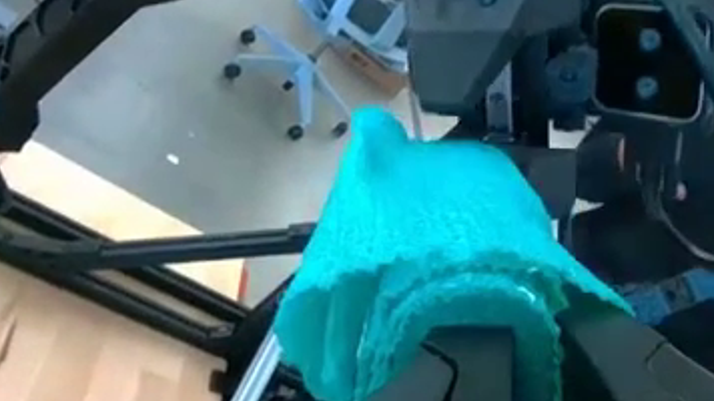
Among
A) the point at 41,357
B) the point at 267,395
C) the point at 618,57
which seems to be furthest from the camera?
the point at 267,395

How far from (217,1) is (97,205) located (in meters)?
2.65

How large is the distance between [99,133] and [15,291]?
151.8 centimetres

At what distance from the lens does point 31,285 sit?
69.2 cm

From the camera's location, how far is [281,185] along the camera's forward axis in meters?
2.57

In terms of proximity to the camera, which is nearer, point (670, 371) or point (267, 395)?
point (670, 371)

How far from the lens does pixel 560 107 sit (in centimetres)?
24.7

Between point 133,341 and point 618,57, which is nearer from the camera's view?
point 618,57

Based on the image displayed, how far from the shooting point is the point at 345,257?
0.328 feet

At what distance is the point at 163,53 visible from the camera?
2.61 meters

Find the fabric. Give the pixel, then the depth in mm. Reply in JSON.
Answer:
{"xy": [430, 263], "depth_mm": 87}

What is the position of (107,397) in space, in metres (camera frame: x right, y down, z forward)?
(-0.235, 0.188, 0.666)

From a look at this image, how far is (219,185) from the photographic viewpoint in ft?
7.58

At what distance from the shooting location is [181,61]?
2.65m

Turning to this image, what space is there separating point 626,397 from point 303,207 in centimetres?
251.9

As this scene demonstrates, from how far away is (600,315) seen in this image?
79 millimetres

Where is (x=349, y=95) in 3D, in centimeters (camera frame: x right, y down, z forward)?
(-2.7, -56.8, 352.2)

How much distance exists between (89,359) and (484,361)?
683 mm
